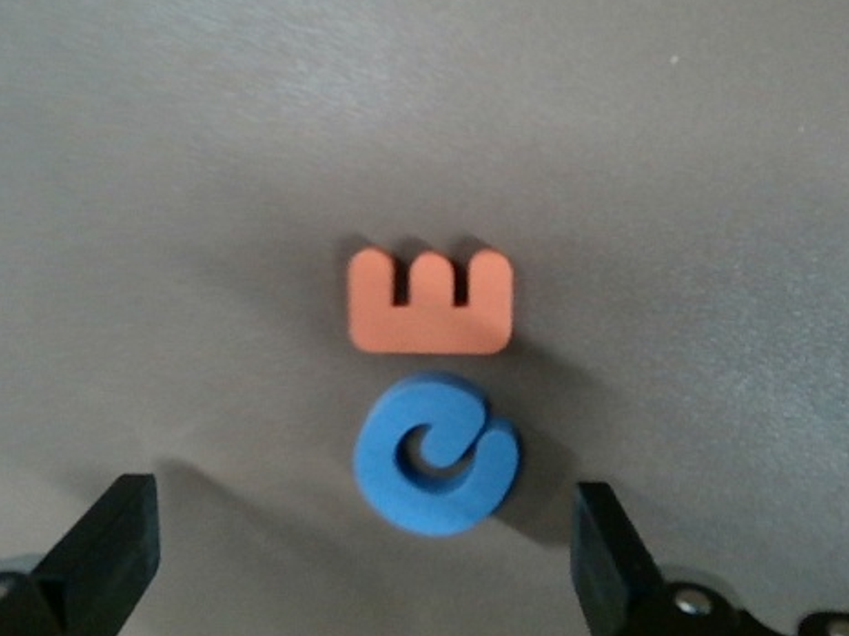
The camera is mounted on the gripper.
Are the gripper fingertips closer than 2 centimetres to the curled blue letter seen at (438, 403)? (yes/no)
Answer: no
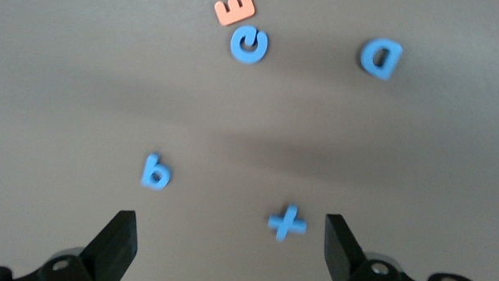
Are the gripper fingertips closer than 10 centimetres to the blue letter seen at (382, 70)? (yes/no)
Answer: no
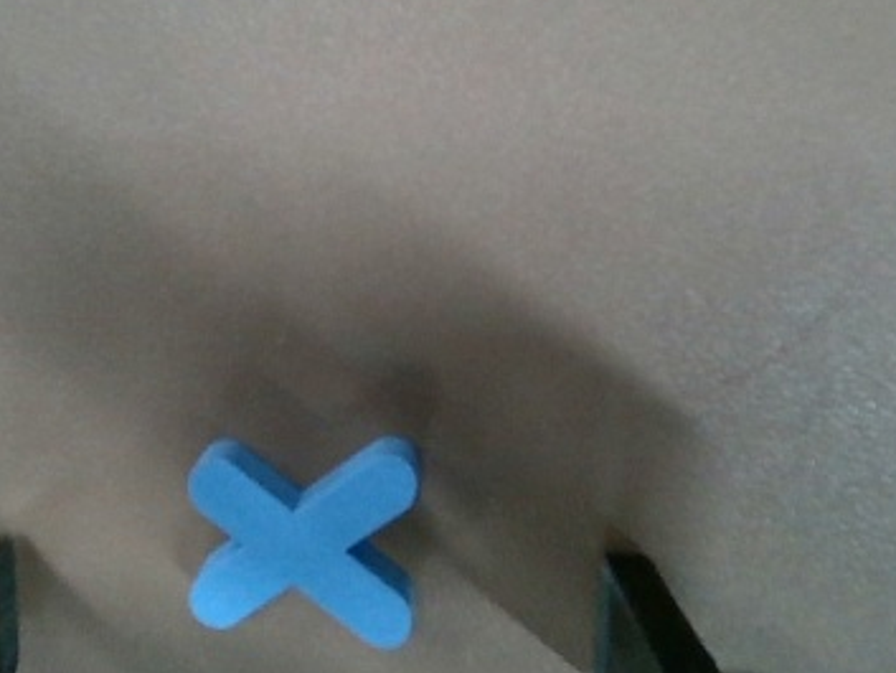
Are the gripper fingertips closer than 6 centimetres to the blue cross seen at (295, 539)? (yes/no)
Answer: yes
